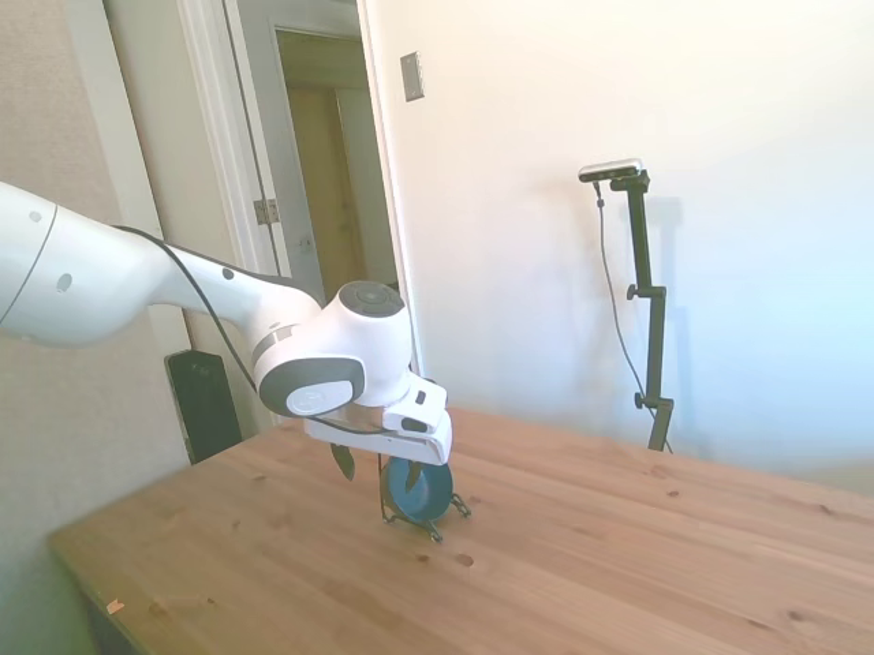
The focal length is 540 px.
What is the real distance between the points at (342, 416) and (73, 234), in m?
0.371
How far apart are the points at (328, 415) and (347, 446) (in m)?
0.069
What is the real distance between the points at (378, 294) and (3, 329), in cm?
31.6
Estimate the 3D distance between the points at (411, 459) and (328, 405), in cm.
19.4
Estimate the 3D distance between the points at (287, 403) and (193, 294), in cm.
15.3
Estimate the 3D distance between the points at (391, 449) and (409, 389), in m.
0.107
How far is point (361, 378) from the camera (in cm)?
57.6
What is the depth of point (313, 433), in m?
0.723
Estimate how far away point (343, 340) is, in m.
0.555
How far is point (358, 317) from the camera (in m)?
0.549
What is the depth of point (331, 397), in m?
0.565
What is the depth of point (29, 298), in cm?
38.5
